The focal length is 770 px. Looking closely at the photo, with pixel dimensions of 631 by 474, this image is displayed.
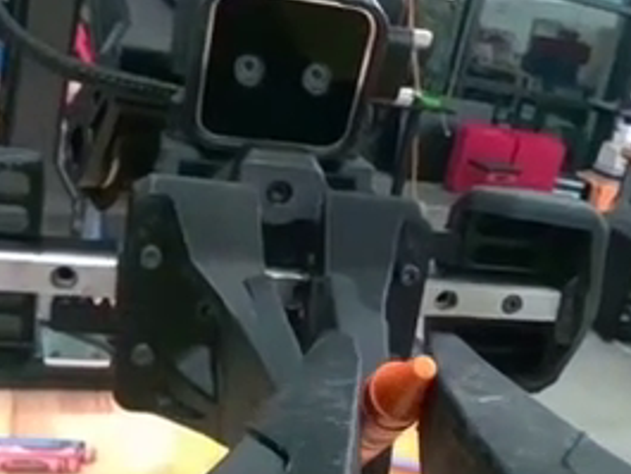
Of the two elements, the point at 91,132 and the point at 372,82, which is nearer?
the point at 372,82

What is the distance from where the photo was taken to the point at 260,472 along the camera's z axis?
0.07 m

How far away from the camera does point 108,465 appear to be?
522 millimetres

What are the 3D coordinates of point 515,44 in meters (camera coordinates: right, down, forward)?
(1.411, -1.360, 5.443)

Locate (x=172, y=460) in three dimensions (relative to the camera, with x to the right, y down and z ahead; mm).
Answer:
(-99, 155, 538)

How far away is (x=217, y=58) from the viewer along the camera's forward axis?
0.20 meters

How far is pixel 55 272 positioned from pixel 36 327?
2.0cm

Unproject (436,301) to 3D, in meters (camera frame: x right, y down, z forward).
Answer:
(0.034, 0.018, 0.218)

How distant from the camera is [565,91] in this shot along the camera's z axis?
5.53 m

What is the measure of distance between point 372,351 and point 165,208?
0.06 m

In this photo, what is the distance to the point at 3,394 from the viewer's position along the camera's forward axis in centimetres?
57.7

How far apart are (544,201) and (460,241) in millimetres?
26

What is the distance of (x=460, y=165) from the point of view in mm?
5202

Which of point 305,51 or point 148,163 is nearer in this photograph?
point 305,51

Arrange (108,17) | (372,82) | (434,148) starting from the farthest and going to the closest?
(434,148) → (108,17) → (372,82)

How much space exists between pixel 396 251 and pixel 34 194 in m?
0.09

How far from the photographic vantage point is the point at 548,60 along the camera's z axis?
5.49 meters

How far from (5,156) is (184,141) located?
0.167 feet

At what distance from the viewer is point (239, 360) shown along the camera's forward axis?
157 millimetres

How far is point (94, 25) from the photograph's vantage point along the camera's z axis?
361 mm

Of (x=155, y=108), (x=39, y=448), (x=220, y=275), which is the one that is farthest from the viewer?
(x=39, y=448)

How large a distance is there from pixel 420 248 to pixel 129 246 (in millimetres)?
71

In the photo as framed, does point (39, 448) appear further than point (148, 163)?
Yes
